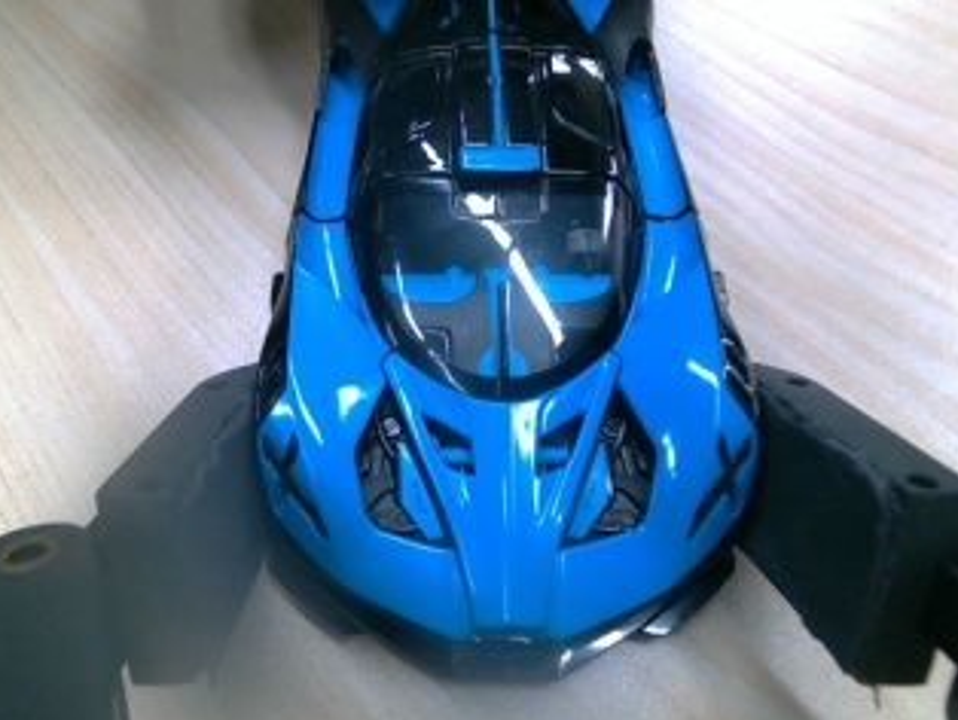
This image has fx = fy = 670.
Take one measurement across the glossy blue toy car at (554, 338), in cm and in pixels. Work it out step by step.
Physical size: about 5.7 cm
Opposite edges: (266, 338), (736, 338)
Apparent size = 736 - 266 = 470 px
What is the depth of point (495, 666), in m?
0.070
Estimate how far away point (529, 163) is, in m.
0.080
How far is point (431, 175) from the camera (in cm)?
8.0
